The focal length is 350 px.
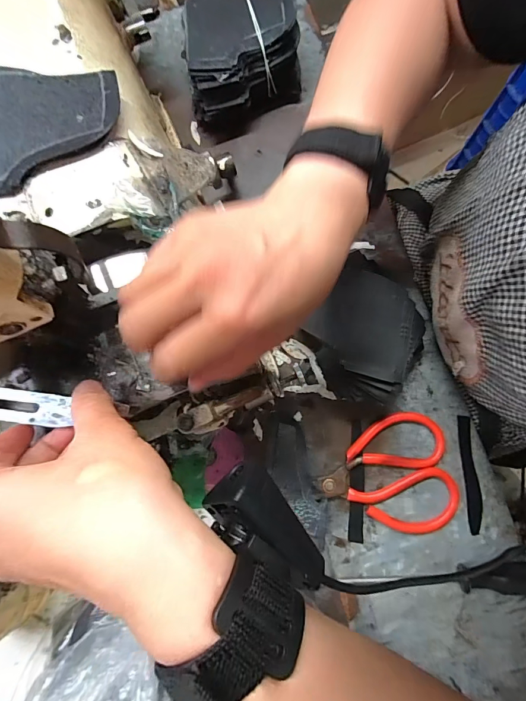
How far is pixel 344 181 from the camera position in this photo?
0.177m

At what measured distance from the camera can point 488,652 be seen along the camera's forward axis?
310mm

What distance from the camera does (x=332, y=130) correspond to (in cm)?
18.1

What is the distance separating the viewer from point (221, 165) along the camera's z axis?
1.112ft

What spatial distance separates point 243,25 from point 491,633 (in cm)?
62.1

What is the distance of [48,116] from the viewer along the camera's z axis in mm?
254

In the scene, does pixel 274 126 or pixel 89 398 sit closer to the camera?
pixel 89 398

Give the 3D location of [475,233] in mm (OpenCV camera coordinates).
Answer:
(144, -80, 222)

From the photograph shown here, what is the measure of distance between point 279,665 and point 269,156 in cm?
42.4

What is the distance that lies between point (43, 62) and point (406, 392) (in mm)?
410

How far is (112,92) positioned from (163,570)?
0.981ft

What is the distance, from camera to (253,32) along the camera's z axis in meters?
0.340

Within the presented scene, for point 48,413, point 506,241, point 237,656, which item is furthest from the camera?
point 48,413

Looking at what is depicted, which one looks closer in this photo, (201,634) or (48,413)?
(201,634)

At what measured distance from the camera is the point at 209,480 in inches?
13.66

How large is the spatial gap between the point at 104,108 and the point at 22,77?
0.065 metres

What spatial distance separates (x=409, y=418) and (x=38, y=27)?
0.448 metres

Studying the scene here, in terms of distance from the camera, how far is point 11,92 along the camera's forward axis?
0.257 meters

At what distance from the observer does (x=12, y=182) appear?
252 mm

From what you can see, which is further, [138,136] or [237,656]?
[138,136]

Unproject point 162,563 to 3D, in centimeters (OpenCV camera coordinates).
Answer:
(-3.5, 7.7, 13.8)

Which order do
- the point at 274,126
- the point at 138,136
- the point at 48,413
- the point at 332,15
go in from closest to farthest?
the point at 48,413 < the point at 138,136 < the point at 274,126 < the point at 332,15

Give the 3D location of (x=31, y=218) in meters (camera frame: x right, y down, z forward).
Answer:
(-0.155, -0.091, 0.252)
